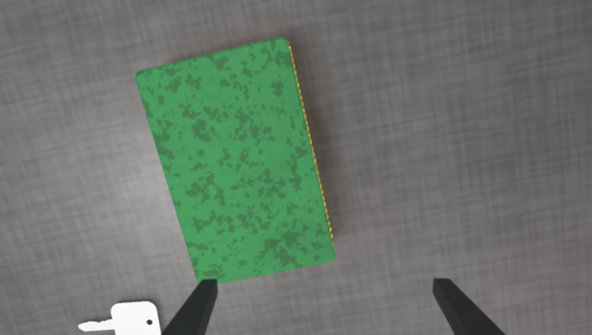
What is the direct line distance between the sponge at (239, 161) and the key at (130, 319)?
12.4 cm
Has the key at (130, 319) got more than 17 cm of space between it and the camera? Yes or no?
yes
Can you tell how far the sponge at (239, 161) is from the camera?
19.1 cm
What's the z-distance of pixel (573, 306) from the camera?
23.3 cm
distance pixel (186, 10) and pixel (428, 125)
13.6 cm
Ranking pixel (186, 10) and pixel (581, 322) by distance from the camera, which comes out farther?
pixel (581, 322)
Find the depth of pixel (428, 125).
21.2 cm
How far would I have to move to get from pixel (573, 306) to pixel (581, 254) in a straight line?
3.2 cm
